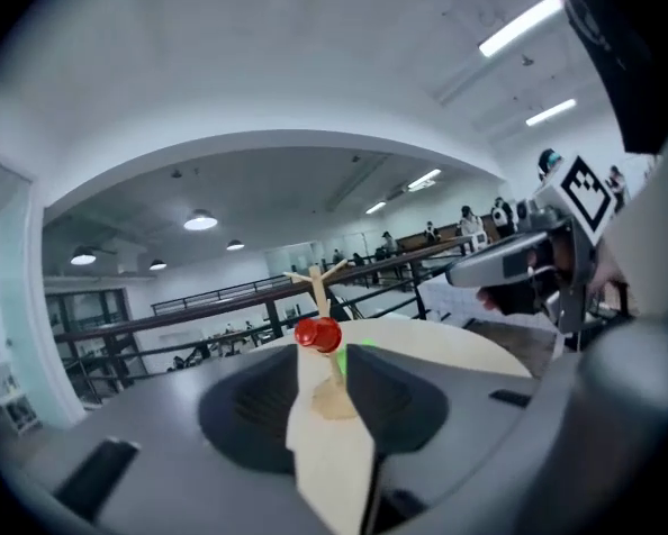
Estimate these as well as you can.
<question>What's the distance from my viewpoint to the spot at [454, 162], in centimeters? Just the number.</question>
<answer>193.9</answer>
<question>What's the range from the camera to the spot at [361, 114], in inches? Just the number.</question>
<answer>49.0</answer>
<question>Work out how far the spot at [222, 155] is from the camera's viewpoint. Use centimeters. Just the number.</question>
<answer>212.2</answer>
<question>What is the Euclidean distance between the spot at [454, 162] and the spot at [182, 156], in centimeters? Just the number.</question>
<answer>316.0</answer>
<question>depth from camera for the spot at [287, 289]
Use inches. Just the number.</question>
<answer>41.8</answer>
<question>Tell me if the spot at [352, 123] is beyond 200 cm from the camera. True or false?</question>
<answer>false</answer>
